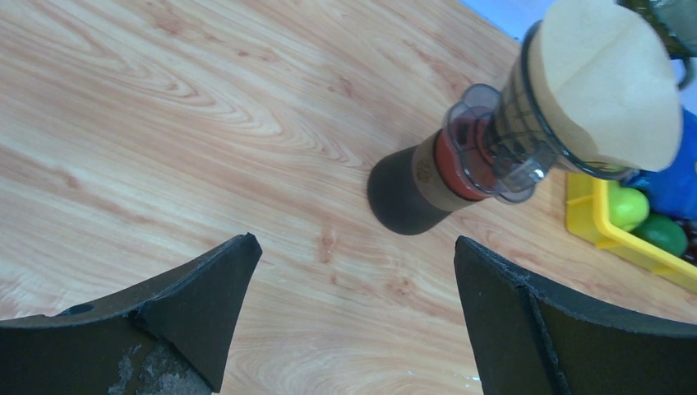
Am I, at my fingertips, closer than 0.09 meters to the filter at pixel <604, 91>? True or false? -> false
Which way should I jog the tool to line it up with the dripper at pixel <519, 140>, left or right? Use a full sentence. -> Compared with the jaws, the dripper at pixel <519, 140> is off to the right.
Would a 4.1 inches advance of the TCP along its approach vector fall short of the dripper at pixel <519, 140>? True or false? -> false
